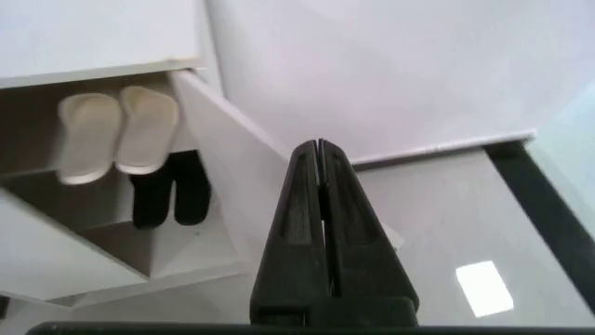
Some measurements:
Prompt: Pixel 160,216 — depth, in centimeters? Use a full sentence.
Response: The depth of pixel 160,216 is 65.7 cm.

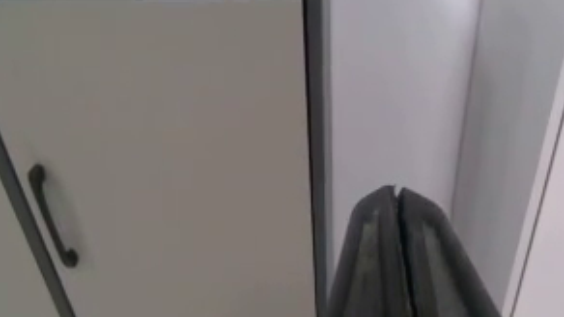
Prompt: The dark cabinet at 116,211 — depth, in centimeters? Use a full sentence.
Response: The depth of the dark cabinet at 116,211 is 53.7 cm.

